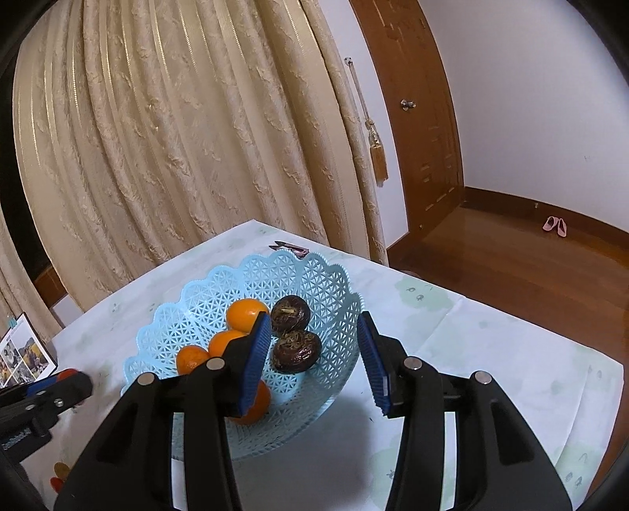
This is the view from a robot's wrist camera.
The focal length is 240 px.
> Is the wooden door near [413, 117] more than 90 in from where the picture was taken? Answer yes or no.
no
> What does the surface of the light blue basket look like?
It has a lacy pattern of many small holes.
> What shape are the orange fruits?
Round
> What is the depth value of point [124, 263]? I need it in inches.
21.9 in
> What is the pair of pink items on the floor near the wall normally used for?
They look like slippers, which are worn on the feet.
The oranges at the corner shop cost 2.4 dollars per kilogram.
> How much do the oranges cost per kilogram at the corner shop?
2.4 dollars per kilogram
